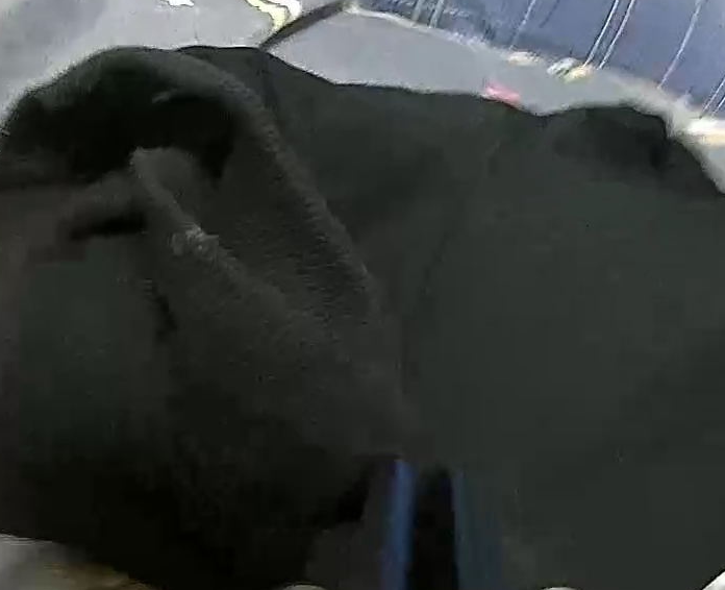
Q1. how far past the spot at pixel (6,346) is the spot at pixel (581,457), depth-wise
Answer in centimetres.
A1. 4 cm

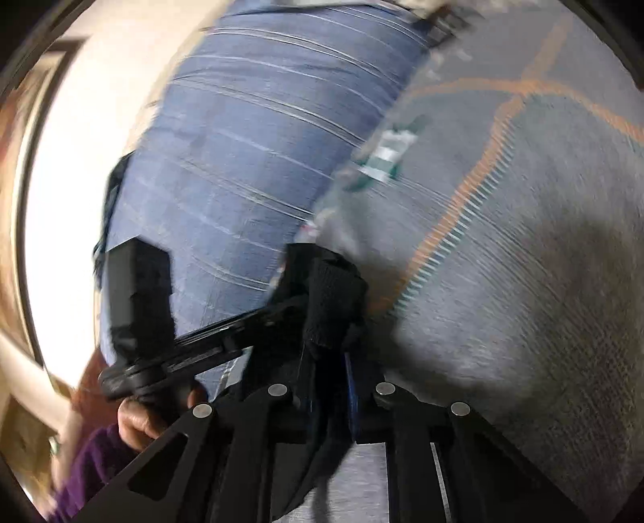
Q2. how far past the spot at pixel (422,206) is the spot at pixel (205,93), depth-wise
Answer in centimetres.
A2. 18 cm

